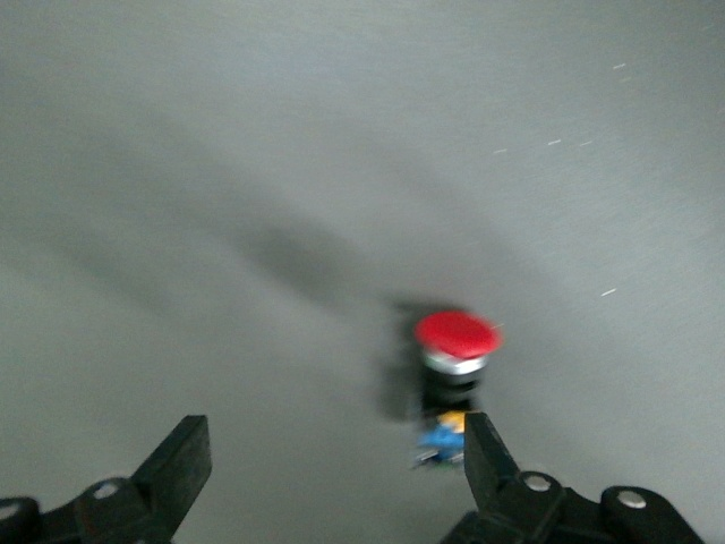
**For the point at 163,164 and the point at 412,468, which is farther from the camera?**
The point at 412,468.

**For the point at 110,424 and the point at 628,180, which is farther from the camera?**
The point at 110,424.

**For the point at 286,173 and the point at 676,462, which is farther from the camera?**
The point at 676,462.

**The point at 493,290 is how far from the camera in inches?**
9.0 in.

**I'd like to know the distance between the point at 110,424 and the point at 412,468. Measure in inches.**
7.4 in.

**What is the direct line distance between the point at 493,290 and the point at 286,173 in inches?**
4.8 in.

